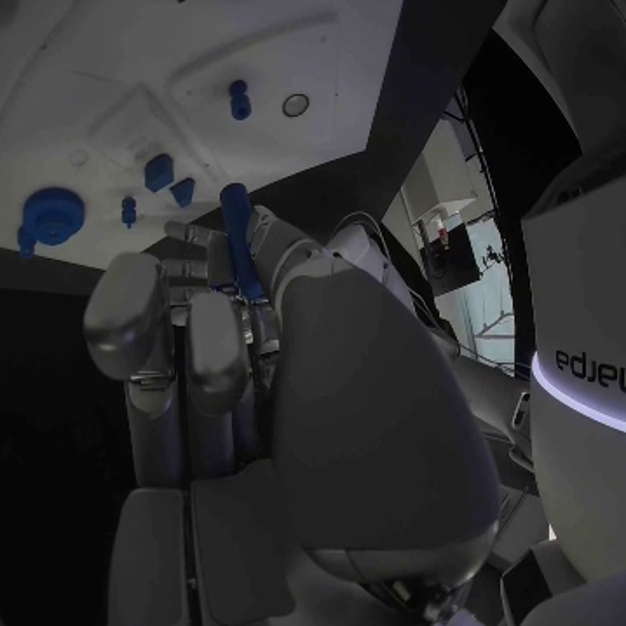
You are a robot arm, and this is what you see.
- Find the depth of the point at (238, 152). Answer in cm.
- 18.7 cm.
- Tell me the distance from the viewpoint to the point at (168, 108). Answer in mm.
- I'd say 119 mm.
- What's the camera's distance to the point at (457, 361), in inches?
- Looks like 17.4 in.
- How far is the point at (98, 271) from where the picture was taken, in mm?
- It's roughly 248 mm from the lens.
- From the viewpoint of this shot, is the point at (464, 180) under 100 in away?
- yes
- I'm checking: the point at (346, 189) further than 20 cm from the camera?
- yes
